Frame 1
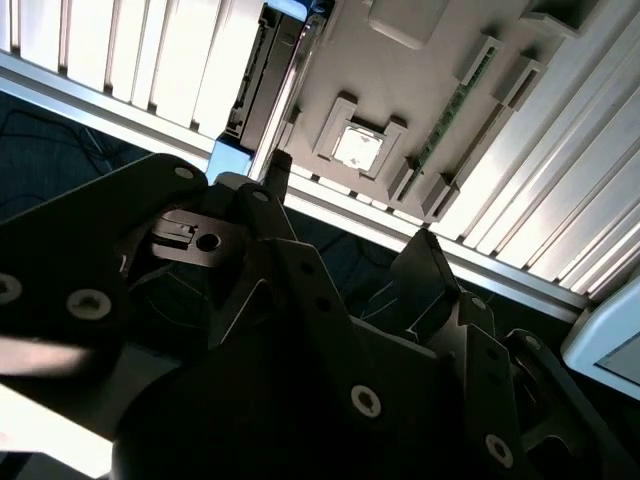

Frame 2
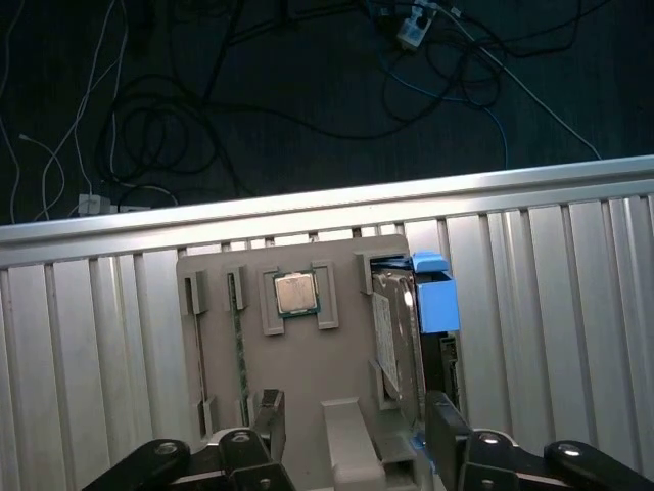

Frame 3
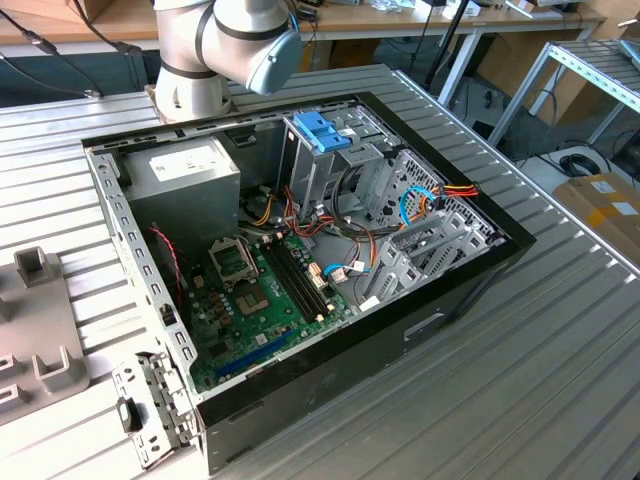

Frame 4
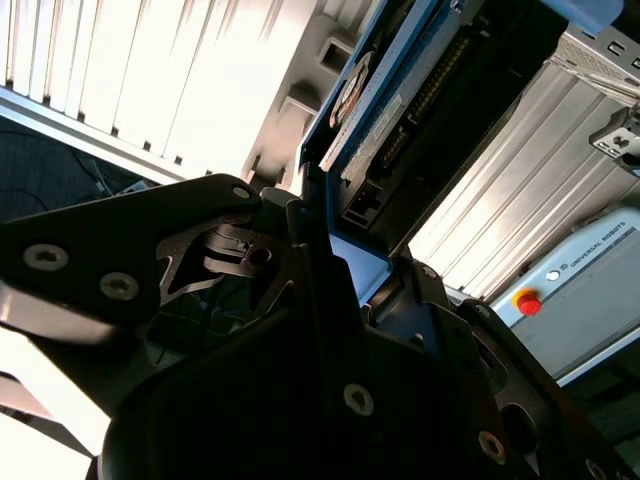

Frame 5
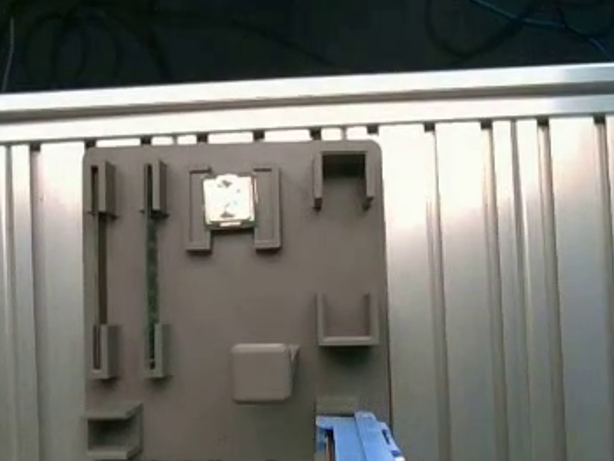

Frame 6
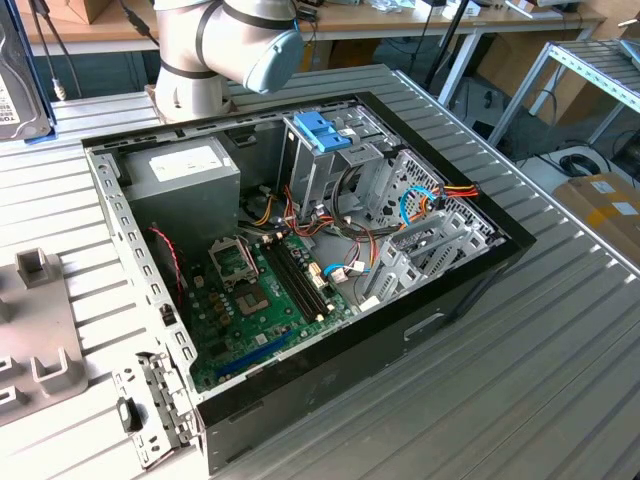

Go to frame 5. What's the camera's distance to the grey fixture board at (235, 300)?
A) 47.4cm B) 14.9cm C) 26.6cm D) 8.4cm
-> A) 47.4cm
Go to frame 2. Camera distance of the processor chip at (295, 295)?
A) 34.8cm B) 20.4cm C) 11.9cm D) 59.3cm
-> A) 34.8cm
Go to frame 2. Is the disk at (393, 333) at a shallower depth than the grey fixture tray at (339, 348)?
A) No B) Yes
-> B) Yes
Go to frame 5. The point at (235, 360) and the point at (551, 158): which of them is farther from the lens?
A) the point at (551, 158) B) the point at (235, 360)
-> A) the point at (551, 158)
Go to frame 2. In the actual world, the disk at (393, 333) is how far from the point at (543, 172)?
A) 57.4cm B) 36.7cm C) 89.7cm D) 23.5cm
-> D) 23.5cm
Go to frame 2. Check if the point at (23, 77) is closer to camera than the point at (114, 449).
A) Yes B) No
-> B) No
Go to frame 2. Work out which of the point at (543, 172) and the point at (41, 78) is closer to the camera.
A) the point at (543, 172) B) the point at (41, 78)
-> A) the point at (543, 172)
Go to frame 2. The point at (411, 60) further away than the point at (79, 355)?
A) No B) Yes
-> B) Yes
